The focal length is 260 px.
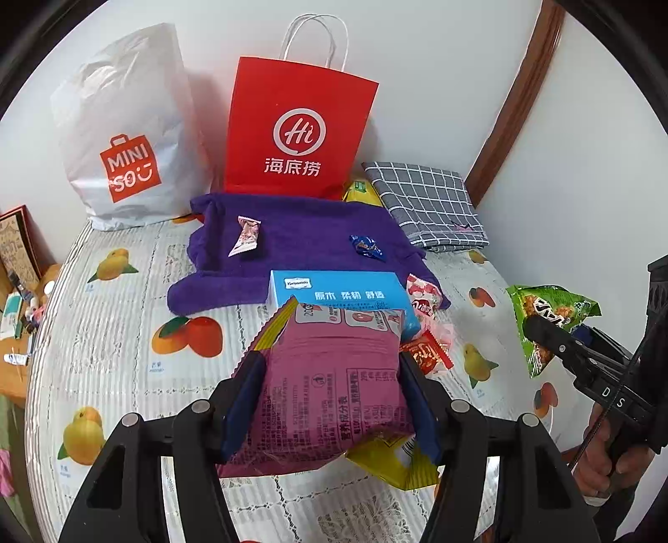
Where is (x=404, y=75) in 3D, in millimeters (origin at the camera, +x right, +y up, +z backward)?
(160, 455, -385)

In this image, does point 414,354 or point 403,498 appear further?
point 414,354

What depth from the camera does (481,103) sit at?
0.46m

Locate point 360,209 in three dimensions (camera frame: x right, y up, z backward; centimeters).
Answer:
(6.1, 15.6, -47.8)

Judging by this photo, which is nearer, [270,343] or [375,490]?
[270,343]

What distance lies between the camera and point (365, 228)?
1.530ft

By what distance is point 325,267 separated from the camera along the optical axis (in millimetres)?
374

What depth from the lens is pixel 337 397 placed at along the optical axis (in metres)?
0.09

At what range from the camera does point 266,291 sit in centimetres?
29.1

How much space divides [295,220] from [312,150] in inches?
5.02

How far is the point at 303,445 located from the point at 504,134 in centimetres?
83.7

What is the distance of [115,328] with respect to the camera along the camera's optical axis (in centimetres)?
21.8

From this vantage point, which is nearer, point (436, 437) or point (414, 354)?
point (436, 437)

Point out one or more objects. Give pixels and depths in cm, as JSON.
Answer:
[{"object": "pink snack bag", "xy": [334, 376], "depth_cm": 9.7}]

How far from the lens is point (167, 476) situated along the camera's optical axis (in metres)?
0.14

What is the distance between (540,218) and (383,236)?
1.608ft

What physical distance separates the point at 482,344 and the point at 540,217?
0.46 m

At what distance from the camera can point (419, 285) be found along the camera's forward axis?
1.142 ft
